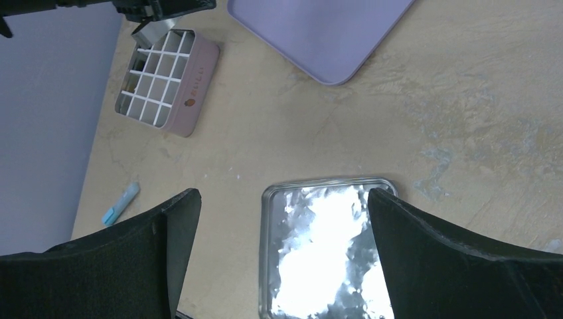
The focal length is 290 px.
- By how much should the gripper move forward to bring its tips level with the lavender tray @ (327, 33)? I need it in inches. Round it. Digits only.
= 13
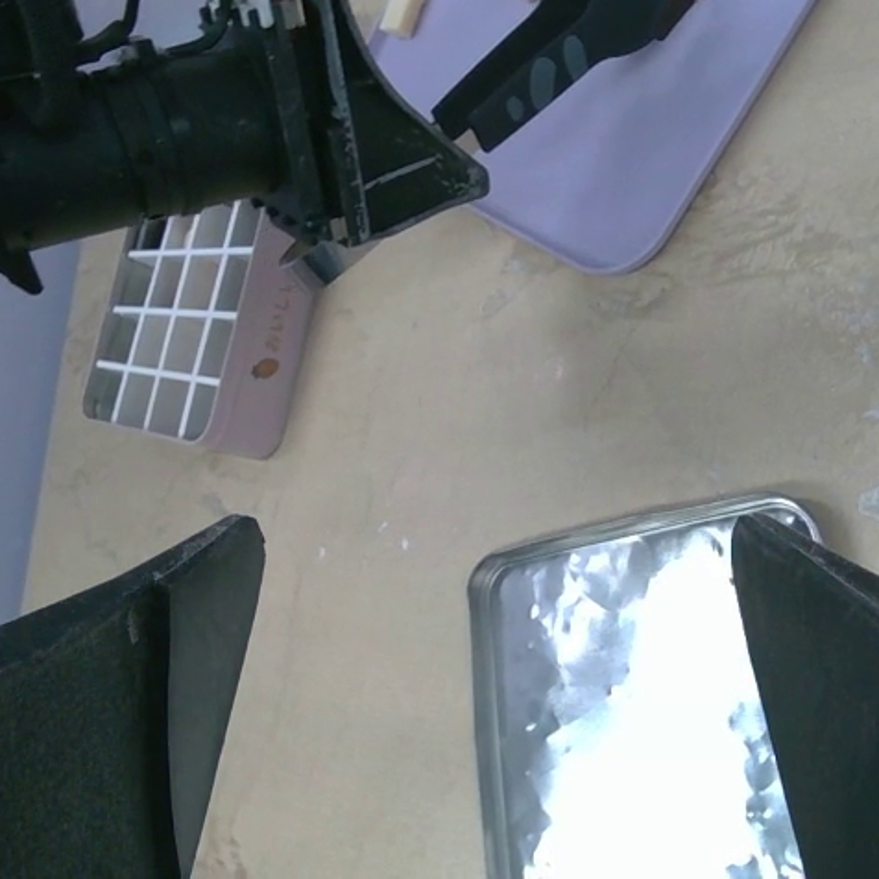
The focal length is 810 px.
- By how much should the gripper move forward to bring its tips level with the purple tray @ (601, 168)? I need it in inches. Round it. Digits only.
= 12
